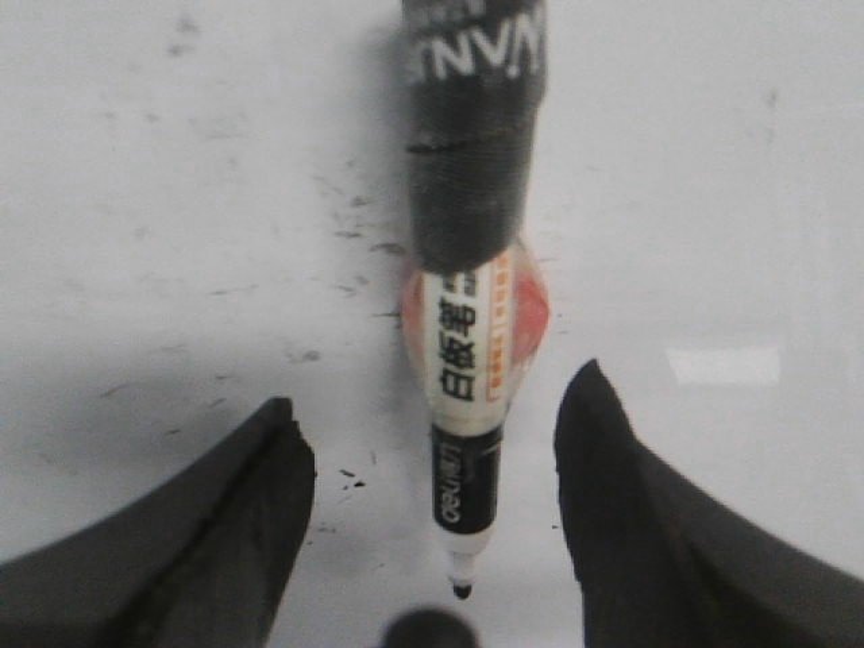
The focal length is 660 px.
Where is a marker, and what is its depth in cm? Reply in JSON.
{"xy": [475, 304], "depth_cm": 10.9}
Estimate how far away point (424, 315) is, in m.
0.115
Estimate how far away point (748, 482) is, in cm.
17.0
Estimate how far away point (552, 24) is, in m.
0.113
